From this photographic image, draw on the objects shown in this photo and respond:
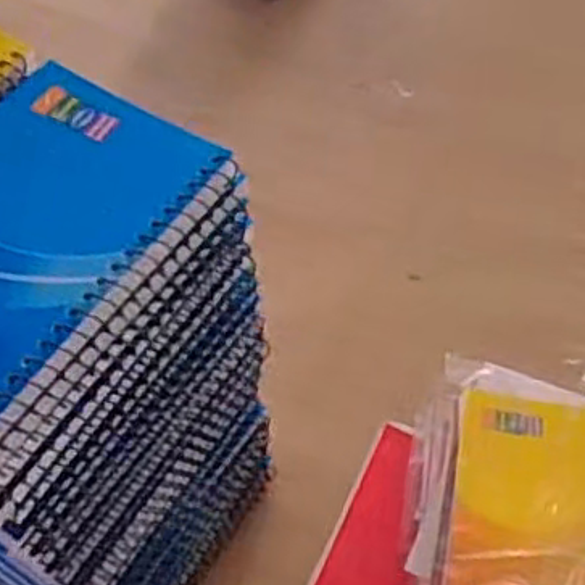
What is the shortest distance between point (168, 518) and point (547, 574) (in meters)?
0.17

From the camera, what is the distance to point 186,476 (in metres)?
0.41

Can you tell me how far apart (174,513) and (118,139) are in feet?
0.59

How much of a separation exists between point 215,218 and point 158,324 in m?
0.04

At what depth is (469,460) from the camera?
1.554 feet

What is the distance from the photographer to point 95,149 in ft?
1.01

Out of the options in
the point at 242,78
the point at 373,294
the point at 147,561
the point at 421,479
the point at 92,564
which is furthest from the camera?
the point at 242,78

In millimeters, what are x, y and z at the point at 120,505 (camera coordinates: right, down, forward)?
(-65, 80, 359)

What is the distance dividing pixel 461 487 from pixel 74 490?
21.8 centimetres

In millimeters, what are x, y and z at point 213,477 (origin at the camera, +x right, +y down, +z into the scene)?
(-37, 85, 439)

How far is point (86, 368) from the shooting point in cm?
28.0

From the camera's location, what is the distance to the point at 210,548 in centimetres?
49.1

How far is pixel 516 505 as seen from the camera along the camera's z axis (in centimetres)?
45.7

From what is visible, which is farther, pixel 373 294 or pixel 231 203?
pixel 373 294

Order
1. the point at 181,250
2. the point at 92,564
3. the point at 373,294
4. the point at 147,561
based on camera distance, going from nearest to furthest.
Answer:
the point at 181,250 → the point at 92,564 → the point at 147,561 → the point at 373,294

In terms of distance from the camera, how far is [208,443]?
413 millimetres

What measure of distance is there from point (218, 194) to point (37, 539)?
0.417 ft

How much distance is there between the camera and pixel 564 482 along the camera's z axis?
461mm

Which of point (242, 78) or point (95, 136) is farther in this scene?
point (242, 78)

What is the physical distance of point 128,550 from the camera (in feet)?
1.27

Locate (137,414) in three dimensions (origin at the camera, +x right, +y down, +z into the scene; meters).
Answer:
(-0.055, 0.043, 0.332)

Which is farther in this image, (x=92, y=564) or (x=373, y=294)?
(x=373, y=294)

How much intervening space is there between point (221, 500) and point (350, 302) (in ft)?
0.58
